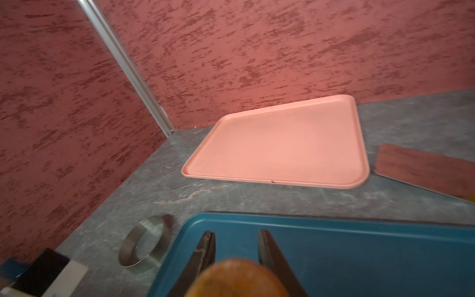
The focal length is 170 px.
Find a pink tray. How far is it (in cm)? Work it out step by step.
Pixel: (296, 143)
Edge pixels: (182, 168), (362, 138)
Apparent size = √((362 − 182)² + (168 − 138)²) = 182 px
Real size ≈ 38.9 cm
Depth = focal length × real size / apparent size = 170 × 38.9 / 182 = 36.3 cm
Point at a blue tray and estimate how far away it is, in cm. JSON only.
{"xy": [347, 257], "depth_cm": 18.0}
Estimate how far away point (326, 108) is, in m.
0.404
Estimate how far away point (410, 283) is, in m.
0.150
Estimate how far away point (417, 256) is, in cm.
16.2
